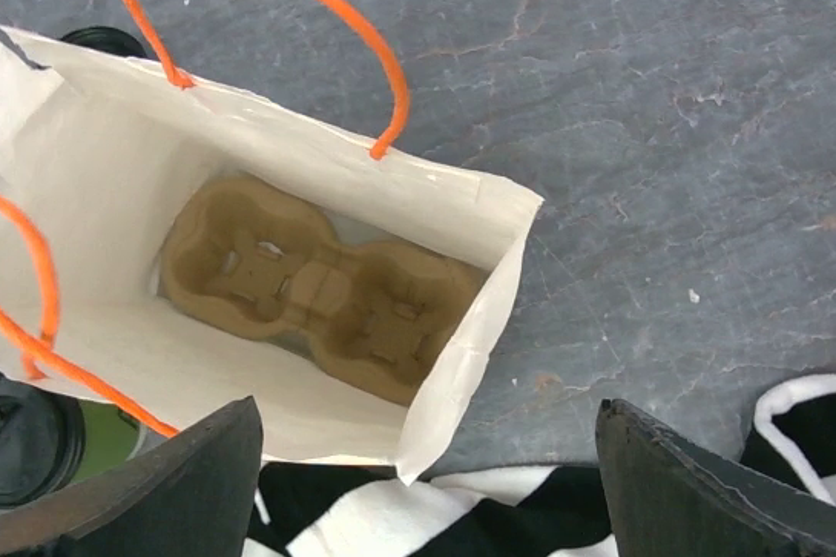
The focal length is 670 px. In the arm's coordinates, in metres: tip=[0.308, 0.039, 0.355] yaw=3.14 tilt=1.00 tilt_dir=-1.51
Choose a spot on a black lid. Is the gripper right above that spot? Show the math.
Black lid: pixel (9, 427)
Spot straight below the gripper: (478, 410)
Gap right in the image ~ -0.280 m
Gap up in the image ~ -0.010 m
Image right, in the arm's axes = (cos(yaw), sin(yaw)) = (cos(3.14), sin(3.14)) = (-1.000, 0.002)
Image up, in the arm's axes = (-sin(yaw), cos(yaw)) = (-0.002, -1.000)
Move = gap right * image right + gap up * image up = -0.280 * (-1.000, 0.002) + (-0.010) * (-0.002, -1.000) = (0.280, 0.009) m
Target = tip + move = (0.308, 0.039) + (0.280, 0.009) = (0.588, 0.048) m
Distance to move = sqrt(0.280**2 + 0.009**2) = 0.280 m
Lined up (within 0.02 m)? 0.280 >= 0.02, so no
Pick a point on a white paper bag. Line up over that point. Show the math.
White paper bag: pixel (95, 143)
Spot straight below the gripper: (478, 410)
Gap right in the image ~ -0.172 m
Gap up in the image ~ 0.125 m
Image right, in the arm's axes = (cos(yaw), sin(yaw)) = (cos(3.14), sin(3.14)) = (-1.000, 0.002)
Image up, in the arm's axes = (-sin(yaw), cos(yaw)) = (-0.002, -1.000)
Move = gap right * image right + gap up * image up = -0.172 * (-1.000, 0.002) + 0.125 * (-0.002, -1.000) = (0.172, -0.125) m
Target = tip + move = (0.308, 0.039) + (0.172, -0.125) = (0.480, -0.086) m
Distance to move = sqrt(0.172**2 + (-0.125)**2) = 0.213 m
Lined up before the move (within 0.02 m)? 0.213 >= 0.02, so no
